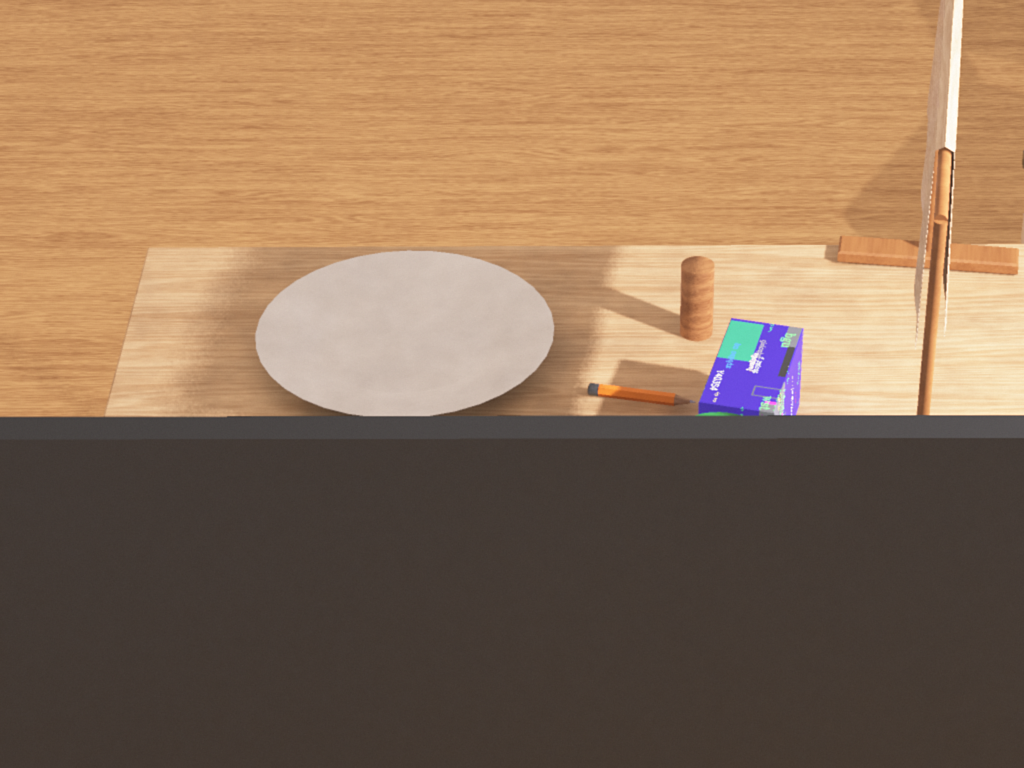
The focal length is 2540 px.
**What is the distance between the camera and the cylinder @ (697, 298)?
A) 1.3 meters B) 2.2 meters**
B

**Report the depth value at the plate @ (404, 334).
A) 2.2 meters B) 3.3 meters C) 4.9 meters**
A

**Determine whether the pencil @ (636, 394) is positioned at a distance of less than 1 meter from the camera.
A) Yes B) No**
B

**From the camera's viewpoint, is pixel (426, 241) closer in than pixel (508, 317)?
A) No B) Yes**
A

**Range to pixel (417, 377)?
A) 8.6 meters B) 2.1 meters C) 4.3 meters D) 1.1 meters**
B

